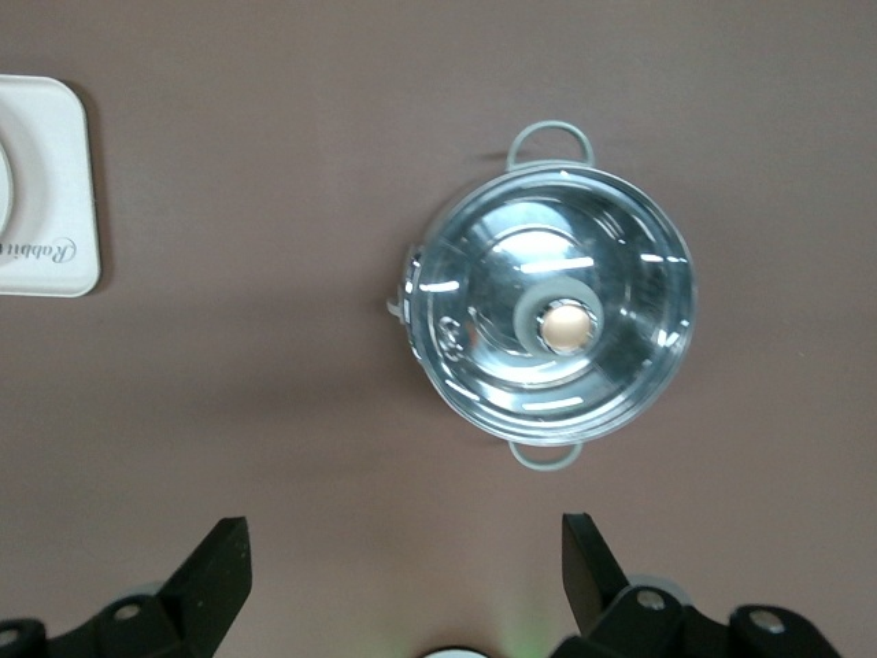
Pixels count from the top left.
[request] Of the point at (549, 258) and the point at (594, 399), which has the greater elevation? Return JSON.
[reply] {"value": "point at (594, 399)"}
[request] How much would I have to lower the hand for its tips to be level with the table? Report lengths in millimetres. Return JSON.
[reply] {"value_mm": 419}
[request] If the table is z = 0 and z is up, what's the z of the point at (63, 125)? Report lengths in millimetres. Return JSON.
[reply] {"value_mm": 0}
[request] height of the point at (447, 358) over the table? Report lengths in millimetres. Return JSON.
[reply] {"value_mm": 109}
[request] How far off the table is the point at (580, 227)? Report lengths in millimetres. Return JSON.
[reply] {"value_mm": 50}
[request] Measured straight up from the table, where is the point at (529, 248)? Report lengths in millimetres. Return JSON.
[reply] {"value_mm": 43}
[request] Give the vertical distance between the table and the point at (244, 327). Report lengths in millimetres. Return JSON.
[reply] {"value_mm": 0}
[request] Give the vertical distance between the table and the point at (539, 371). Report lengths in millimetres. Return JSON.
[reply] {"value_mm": 77}
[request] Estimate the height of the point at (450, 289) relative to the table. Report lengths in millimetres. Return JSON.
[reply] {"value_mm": 78}
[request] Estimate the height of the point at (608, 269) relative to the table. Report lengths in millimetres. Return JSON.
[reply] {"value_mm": 58}
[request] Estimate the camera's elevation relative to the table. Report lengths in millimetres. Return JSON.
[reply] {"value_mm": 565}
